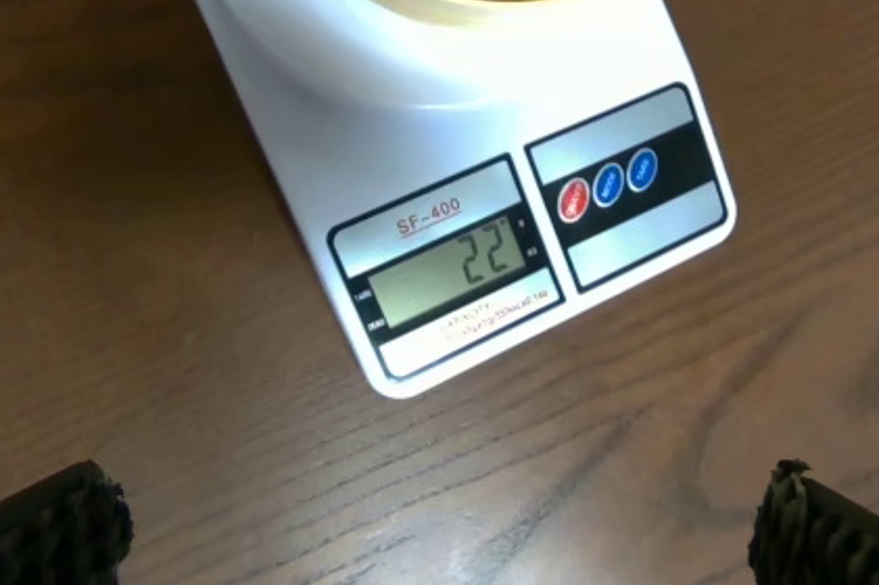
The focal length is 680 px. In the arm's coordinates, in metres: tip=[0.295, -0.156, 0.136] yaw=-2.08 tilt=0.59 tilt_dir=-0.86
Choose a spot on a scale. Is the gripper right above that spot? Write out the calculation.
Scale: pixel (495, 157)
Where the gripper would land: (352, 408)
Error right in the image: about 0.044 m
Error up in the image: about 0.084 m
Image right, in the arm's axes = (cos(yaw), sin(yaw)) = (cos(-2.08), sin(-2.08)) = (-0.487, -0.873)
Image up, in the arm's axes = (-sin(yaw), cos(yaw)) = (0.873, -0.487)
Move = error right * image right + error up * image up = 0.044 * (-0.487, -0.873) + 0.084 * (0.873, -0.487) = (0.052, -0.079) m
New position = tip + move = (0.295, -0.156) + (0.052, -0.079) = (0.347, -0.235) m
Distance to move = sqrt(0.052^2 + (-0.079)^2) = 0.095 m
Lined up (within 0.02 m)? 0.095 >= 0.02, so no
